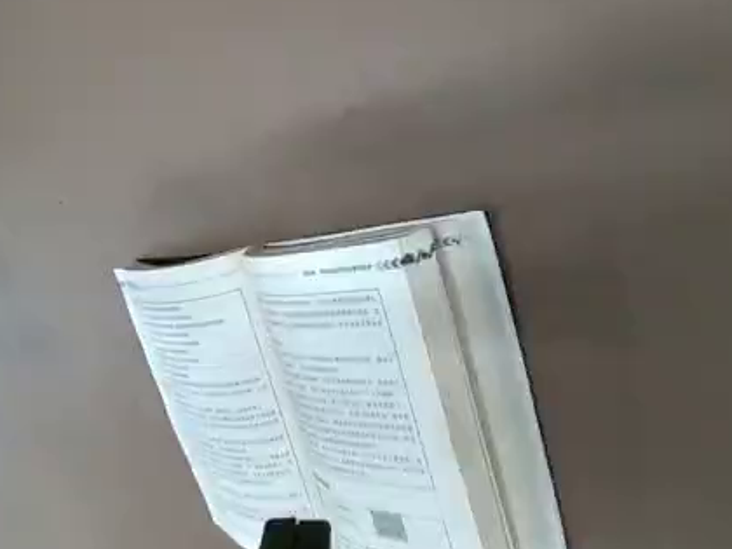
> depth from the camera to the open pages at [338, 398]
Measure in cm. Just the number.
39.4
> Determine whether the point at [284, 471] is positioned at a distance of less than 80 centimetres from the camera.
Yep
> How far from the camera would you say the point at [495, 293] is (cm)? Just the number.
33.6
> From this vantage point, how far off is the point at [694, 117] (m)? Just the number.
0.267
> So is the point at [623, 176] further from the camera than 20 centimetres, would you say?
Yep
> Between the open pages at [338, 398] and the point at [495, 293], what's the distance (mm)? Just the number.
117
